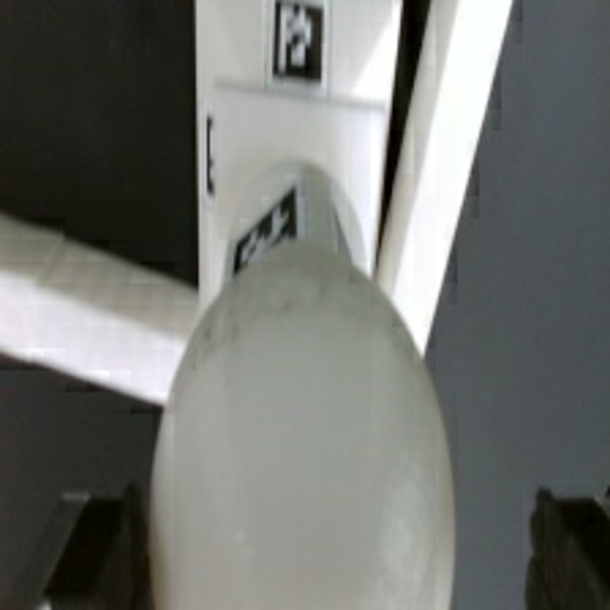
- depth from camera for the spot at pixel <412, 382>
A rough figure will do.
- Approx. 8 centimeters
- Can you tell how far the spot at pixel <529, 170> is from the camera? A rough figure will do.
- Approx. 21 centimeters
- Tell me the distance from the viewpoint to the spot at pixel <14, 415>. A rough figure will do.
- Approx. 23 centimeters
- Camera-to-spot at pixel <61, 113> range? A rough figure will do.
- Approx. 19 centimeters
- Guess how far the spot at pixel <461, 543> is from the lens. A rough figure will do.
- Approx. 27 centimeters
- Checking: how far is the spot at pixel <156, 290> from my camera right now? A rough figure will do.
- Approx. 21 centimeters
- How far into the scene is the spot at pixel <23, 292>, counting from the camera? A rough figure will do.
- Approx. 18 centimeters
- How far are the spot at pixel <529, 170> and the spot at pixel <156, 290> from each other? A rough figure will do.
- Approx. 19 centimeters
